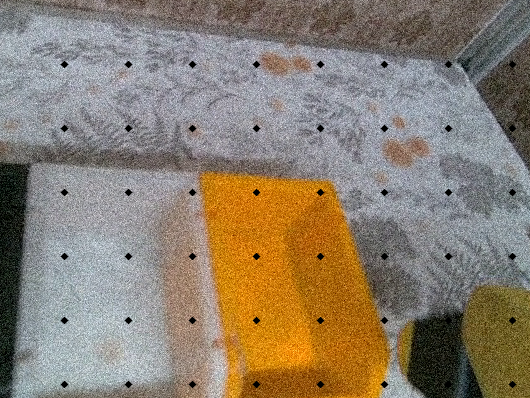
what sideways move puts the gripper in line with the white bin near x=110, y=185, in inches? 2.8 inches left
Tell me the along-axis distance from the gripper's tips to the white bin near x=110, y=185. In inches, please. 8.9 inches
